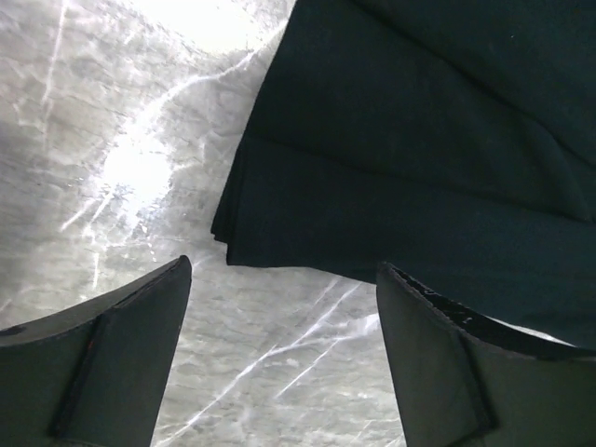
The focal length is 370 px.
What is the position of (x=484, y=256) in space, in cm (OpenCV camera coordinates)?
(11.2, 1.8, 21.5)

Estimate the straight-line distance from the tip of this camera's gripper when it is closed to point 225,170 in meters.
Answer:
0.060

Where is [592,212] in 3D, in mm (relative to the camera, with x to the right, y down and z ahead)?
(177, -8, 216)

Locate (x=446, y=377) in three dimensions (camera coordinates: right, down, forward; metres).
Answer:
(0.032, 0.033, 0.078)

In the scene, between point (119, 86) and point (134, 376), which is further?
point (119, 86)

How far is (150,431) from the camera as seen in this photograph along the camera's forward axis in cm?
11.2

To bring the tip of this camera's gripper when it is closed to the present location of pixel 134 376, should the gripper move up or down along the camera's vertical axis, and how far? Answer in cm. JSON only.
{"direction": "down", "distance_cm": 2.4}

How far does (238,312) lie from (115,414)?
12.1 centimetres

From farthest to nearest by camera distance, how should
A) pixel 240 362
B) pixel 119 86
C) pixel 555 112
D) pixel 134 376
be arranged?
pixel 240 362 > pixel 555 112 > pixel 119 86 > pixel 134 376

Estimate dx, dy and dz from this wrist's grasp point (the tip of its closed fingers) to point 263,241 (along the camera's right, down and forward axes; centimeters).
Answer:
(-1.2, -0.9, 4.5)

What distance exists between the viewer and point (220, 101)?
0.543 ft

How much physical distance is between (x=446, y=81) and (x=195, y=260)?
0.508 feet

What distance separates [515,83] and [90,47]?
0.197m

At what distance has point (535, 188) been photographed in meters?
0.204

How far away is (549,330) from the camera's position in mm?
242

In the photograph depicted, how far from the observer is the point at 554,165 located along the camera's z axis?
200mm

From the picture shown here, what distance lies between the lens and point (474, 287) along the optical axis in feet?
0.732

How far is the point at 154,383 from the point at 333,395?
162 mm

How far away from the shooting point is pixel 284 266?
20.0 centimetres

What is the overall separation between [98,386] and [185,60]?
13.2 centimetres

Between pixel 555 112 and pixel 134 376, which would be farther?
pixel 555 112

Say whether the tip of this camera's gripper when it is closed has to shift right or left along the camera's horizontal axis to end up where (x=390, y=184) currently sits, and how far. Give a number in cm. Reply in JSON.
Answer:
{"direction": "right", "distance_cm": 5.5}

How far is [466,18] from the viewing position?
0.540ft

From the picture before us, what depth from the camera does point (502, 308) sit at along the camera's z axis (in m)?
0.231

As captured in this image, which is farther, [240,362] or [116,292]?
[240,362]

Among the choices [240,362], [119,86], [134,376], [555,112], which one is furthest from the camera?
[240,362]

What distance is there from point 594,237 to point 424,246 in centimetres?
10.9
